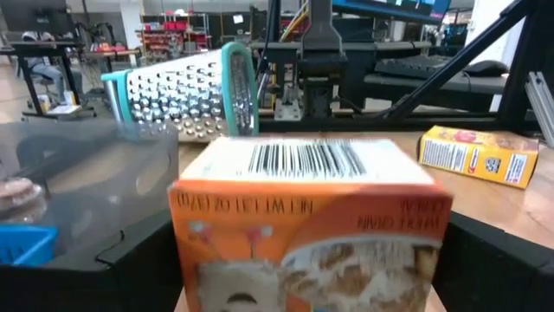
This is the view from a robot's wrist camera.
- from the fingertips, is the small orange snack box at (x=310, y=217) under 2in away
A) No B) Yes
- B) Yes
